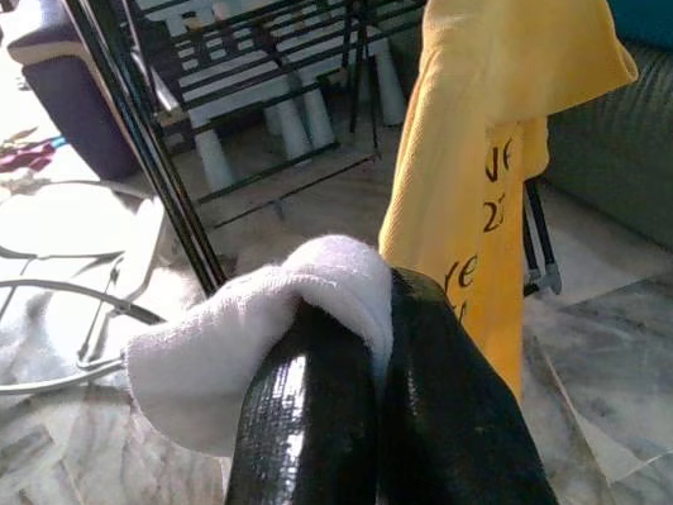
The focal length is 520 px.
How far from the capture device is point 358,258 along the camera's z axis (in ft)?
0.227

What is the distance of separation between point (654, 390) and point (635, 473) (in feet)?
0.514

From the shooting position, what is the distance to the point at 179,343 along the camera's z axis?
75 millimetres

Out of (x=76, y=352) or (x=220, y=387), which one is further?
(x=76, y=352)

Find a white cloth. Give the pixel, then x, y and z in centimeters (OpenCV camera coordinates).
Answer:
(233,356), at (-1.4, 1.4, 7.0)

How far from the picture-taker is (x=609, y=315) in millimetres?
947

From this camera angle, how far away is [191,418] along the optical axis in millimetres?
78

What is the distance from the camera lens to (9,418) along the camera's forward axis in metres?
0.978

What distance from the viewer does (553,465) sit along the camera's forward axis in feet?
2.515

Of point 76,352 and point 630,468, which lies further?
point 76,352

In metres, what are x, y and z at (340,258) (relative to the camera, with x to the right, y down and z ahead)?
(0.001, 0.001, 0.068)

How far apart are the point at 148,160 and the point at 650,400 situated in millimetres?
848

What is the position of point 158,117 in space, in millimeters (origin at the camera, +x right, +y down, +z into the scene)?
(-238, -182, 682)

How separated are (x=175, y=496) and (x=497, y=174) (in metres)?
0.791

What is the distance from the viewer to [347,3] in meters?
1.144

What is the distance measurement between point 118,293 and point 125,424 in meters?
0.242

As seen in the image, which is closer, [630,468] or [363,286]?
[363,286]

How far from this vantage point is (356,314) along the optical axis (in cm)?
6.4
